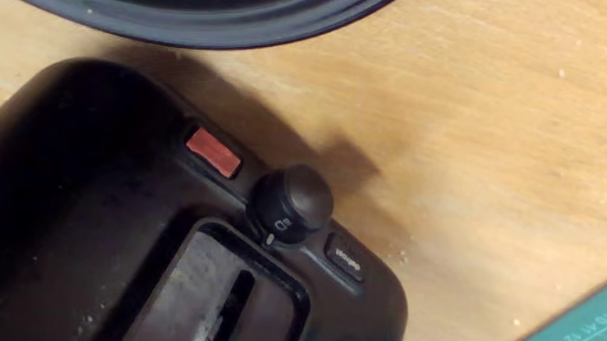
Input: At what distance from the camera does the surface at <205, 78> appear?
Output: 31.6 cm
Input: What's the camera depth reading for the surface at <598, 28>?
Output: 23.5 cm
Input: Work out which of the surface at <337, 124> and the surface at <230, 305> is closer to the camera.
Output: The surface at <230, 305>
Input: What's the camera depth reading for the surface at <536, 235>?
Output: 31.4 cm
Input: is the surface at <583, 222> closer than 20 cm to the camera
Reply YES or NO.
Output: NO
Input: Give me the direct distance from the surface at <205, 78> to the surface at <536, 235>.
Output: 19.7 cm
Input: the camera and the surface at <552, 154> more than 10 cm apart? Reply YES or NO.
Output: YES
